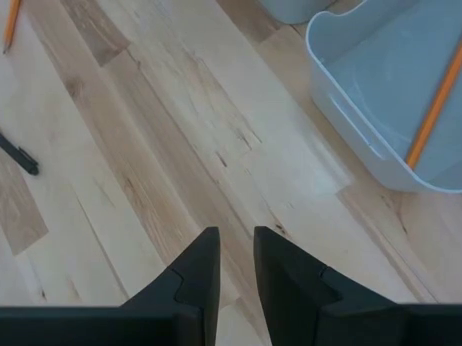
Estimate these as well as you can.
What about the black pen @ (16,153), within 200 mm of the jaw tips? Nope.
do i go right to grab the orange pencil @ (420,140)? Yep.
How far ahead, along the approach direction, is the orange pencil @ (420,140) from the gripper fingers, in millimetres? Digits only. 148
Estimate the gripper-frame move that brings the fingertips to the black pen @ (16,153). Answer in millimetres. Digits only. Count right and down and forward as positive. (-207, 35, 229)
